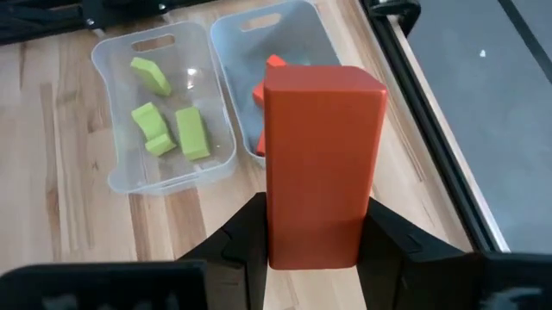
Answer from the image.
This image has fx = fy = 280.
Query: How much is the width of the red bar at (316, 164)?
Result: 3.1 cm.
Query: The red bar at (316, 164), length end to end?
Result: 6.6 cm.
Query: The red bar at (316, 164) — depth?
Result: 7.7 cm.
